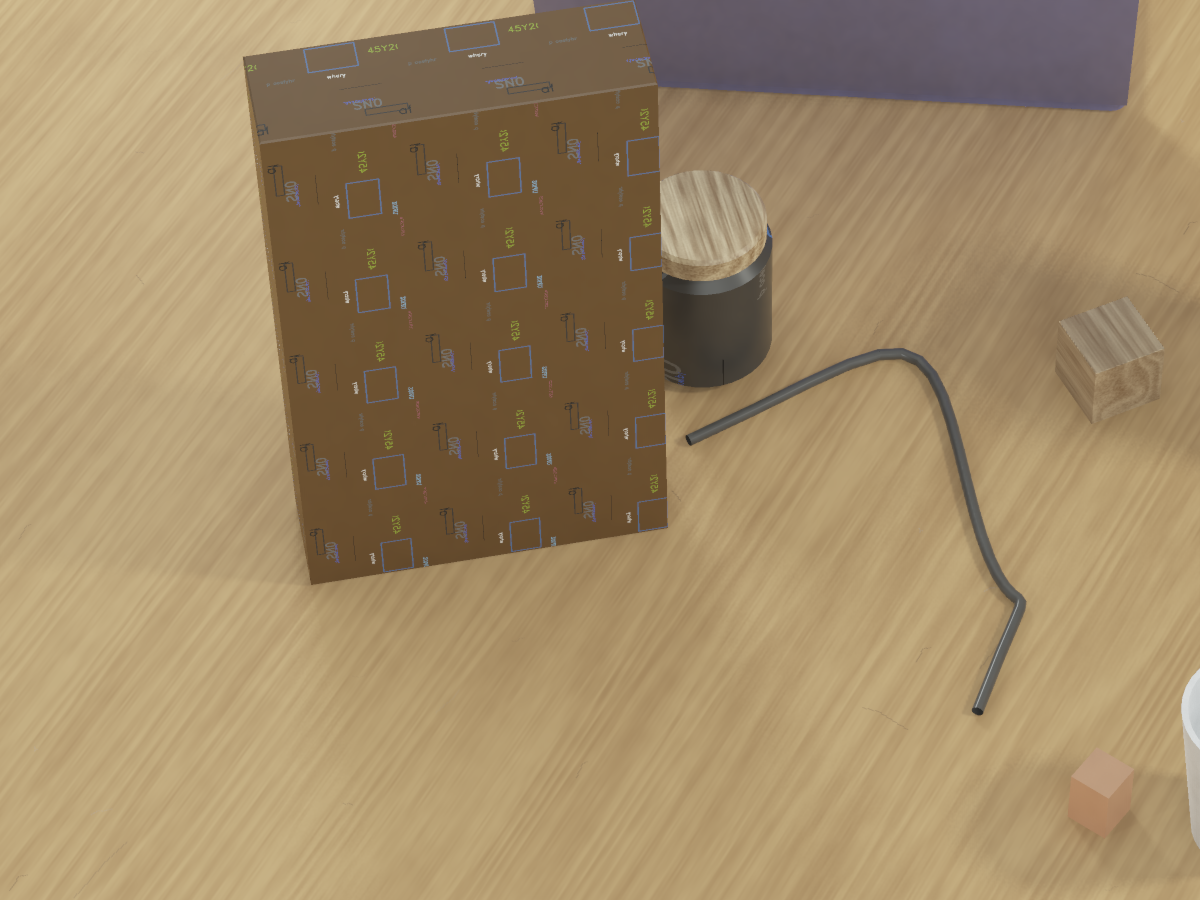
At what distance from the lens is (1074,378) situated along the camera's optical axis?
2.34m

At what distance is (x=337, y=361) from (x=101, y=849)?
25.5cm

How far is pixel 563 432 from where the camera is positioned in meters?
2.23

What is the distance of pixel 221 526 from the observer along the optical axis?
2.31 m

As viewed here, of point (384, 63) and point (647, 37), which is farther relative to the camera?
point (647, 37)

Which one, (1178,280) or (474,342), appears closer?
(474,342)

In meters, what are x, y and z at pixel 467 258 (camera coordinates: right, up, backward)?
(-0.060, 0.087, -2.124)

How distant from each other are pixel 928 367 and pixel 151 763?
1.465 ft

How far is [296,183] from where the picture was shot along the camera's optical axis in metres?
2.07

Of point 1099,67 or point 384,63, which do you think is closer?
point 384,63

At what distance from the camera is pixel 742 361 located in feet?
7.69

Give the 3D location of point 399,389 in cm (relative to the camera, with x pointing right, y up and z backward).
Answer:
(-9.4, 2.8, -218.4)

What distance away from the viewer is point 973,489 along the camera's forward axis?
2304mm

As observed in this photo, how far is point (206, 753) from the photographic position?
87.34 inches

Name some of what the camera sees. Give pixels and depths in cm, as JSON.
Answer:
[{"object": "box", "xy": [466, 286], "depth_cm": 213.8}]

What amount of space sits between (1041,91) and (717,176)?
229 mm

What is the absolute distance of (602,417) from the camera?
222.6 cm

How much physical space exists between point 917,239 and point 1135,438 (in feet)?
0.56
